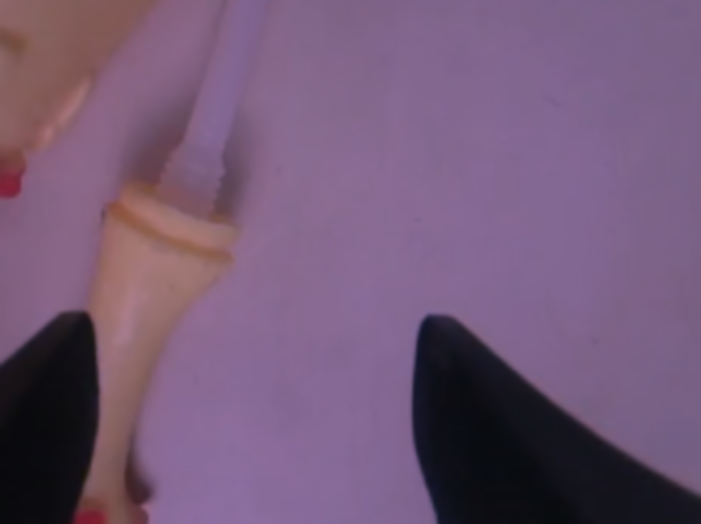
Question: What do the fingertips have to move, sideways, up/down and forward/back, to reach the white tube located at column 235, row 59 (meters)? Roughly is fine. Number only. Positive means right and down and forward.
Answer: (-0.01, -0.02, 0.14)

